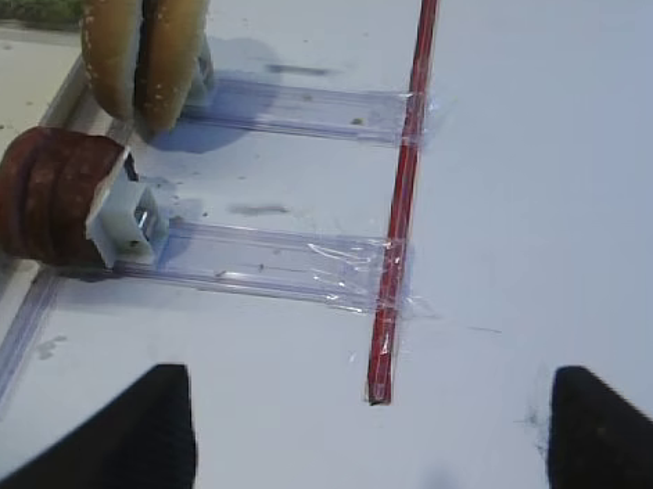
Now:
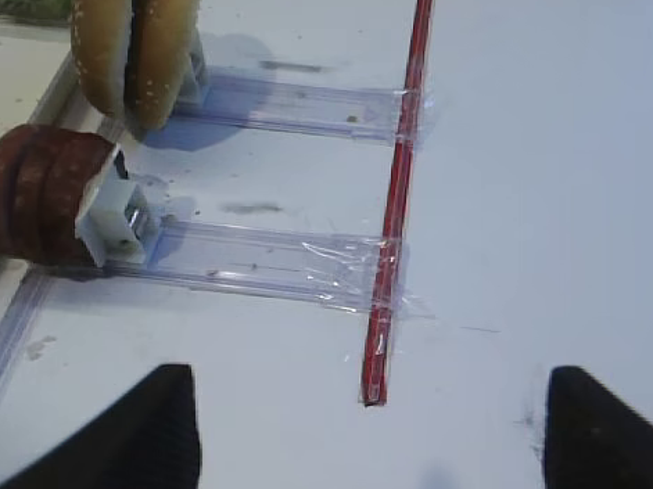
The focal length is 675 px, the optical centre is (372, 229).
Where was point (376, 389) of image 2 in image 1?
[381, 388]
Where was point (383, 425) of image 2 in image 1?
[387, 425]
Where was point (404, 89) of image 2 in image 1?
[409, 92]
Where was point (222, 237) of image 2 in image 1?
[229, 238]
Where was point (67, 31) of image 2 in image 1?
[77, 35]
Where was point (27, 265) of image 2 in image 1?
[38, 266]
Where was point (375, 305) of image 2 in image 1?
[380, 305]
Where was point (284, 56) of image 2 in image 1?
[291, 59]
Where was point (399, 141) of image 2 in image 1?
[405, 144]
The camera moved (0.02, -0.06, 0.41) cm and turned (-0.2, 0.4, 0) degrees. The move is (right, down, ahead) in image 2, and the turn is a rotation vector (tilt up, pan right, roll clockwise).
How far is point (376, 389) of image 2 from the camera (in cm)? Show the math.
Same point in image 1: (381, 388)
Lens distortion: small
Without the rotation = (381, 388) rotated by (0.2, -0.4, 0) degrees = (376, 386)
Disparity in y = 386 - 389 = -3 px, too small to triangulate
Depth by eye ~ 29.8 cm
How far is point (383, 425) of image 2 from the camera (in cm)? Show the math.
Same point in image 1: (387, 425)
Lens distortion: small
Without the rotation = (387, 425) rotated by (0.2, -0.4, 0) degrees = (382, 422)
Disparity in y = 422 - 425 = -3 px, too small to triangulate
Depth by eye ~ 28.9 cm
